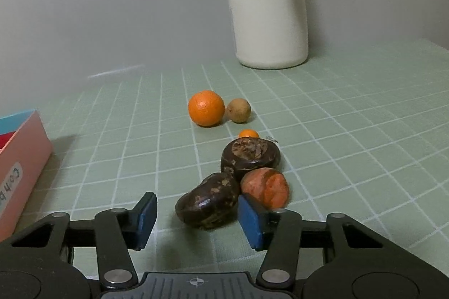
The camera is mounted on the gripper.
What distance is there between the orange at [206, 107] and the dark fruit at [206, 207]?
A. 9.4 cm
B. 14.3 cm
B. 14.3 cm
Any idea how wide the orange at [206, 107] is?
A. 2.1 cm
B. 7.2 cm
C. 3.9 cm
C. 3.9 cm
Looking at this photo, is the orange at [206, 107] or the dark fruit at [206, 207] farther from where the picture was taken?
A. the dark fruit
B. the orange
B. the orange
